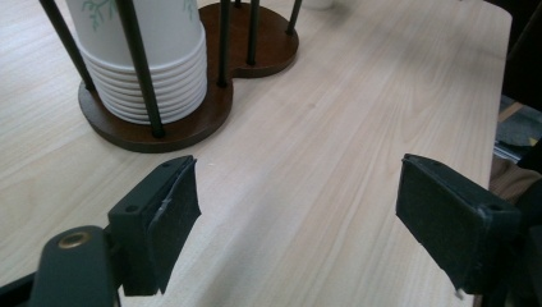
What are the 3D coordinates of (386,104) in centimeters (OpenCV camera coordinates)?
(10.5, -4.5, 25.1)

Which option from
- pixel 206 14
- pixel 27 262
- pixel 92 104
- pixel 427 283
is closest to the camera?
pixel 27 262

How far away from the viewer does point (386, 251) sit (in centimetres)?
17.2

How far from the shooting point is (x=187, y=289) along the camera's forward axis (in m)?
0.14

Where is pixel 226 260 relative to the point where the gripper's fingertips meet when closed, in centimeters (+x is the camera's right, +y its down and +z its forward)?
(-3.4, 5.2, 4.1)

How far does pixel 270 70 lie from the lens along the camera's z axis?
242 millimetres

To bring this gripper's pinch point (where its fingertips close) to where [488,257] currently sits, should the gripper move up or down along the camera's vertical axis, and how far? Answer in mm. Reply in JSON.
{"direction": "down", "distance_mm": 17}

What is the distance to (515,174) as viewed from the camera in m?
0.31

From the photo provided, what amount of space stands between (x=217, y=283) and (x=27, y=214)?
4.41 inches

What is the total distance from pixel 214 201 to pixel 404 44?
28.2cm

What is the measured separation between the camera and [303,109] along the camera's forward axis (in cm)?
23.1

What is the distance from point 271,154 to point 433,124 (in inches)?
6.05

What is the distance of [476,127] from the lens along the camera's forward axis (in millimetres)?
252

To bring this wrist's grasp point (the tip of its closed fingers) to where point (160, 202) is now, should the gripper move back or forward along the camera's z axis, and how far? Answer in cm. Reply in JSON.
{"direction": "back", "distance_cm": 4.1}

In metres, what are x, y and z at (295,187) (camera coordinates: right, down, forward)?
(0.017, 0.023, 0.188)

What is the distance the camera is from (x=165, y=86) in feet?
0.53

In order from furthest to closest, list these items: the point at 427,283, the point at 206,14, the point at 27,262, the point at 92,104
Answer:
the point at 206,14 → the point at 92,104 → the point at 427,283 → the point at 27,262

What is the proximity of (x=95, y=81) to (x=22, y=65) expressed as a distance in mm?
100

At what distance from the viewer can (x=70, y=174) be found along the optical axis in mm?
168

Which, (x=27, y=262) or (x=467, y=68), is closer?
(x=27, y=262)

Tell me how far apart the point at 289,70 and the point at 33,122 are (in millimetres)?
198

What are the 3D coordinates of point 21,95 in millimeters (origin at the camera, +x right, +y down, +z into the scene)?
(-177, -41, 195)

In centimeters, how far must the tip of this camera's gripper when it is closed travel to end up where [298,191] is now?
7.5

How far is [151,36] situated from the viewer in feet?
0.45

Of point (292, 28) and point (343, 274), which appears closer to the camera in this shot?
point (343, 274)

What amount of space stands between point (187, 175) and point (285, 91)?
0.17m
